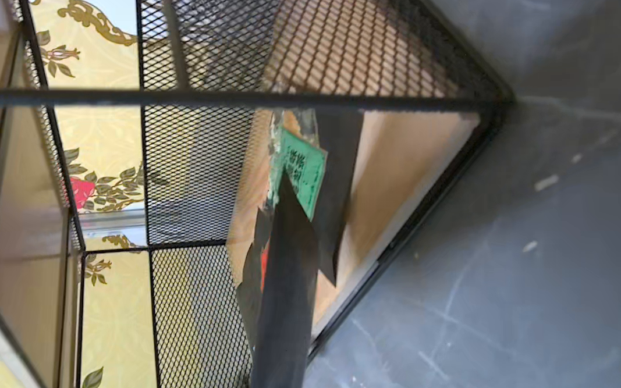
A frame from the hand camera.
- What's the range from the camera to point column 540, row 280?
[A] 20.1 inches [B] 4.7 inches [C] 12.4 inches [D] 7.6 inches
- [B]
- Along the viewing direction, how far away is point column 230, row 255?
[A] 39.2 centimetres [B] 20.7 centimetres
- [A]
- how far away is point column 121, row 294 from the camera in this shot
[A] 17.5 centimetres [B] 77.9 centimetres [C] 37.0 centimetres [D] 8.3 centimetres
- [B]
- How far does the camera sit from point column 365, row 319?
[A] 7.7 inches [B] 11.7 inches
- [A]
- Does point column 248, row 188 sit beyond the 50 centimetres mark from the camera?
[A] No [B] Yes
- [A]
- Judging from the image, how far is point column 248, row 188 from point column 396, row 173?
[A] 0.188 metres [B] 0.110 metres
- [A]
